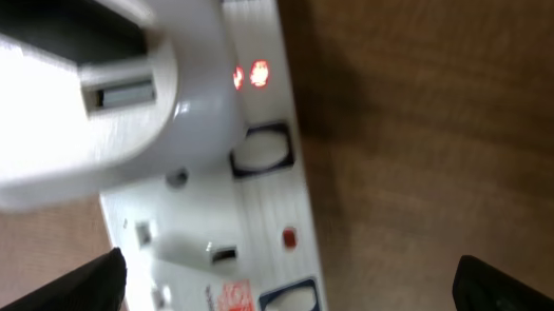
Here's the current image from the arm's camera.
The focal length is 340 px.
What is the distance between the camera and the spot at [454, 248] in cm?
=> 13.2 cm.
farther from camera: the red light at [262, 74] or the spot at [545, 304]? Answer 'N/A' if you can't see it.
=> The red light at [262, 74].
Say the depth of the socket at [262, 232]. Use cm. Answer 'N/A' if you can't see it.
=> 10.8 cm.
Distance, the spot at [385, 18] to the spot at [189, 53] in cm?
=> 8.2 cm.
